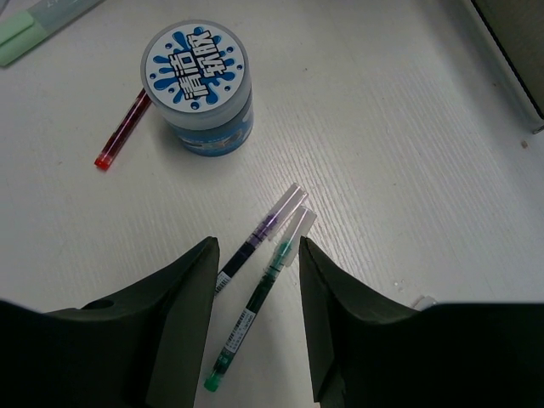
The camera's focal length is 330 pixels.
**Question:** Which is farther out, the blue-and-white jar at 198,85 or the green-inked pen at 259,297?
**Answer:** green-inked pen

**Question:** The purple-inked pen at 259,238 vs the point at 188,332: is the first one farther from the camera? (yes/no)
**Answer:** Yes.

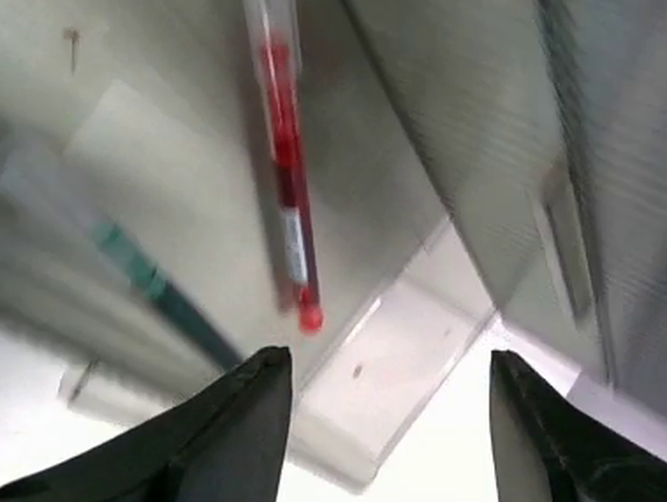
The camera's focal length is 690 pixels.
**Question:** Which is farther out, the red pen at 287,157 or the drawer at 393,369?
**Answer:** drawer

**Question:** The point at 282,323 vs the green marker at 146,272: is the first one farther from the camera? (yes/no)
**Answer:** Yes.

